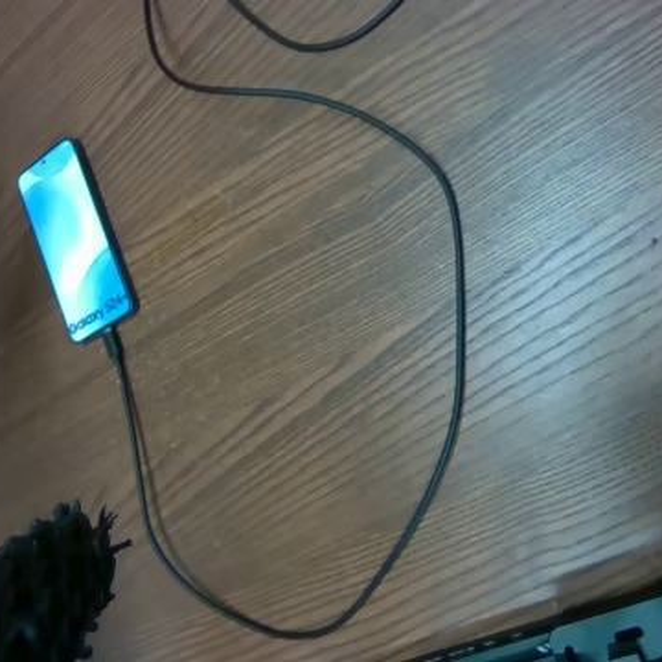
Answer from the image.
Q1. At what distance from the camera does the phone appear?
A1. approx. 19.3 inches

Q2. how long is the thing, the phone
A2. approx. 6.1 inches

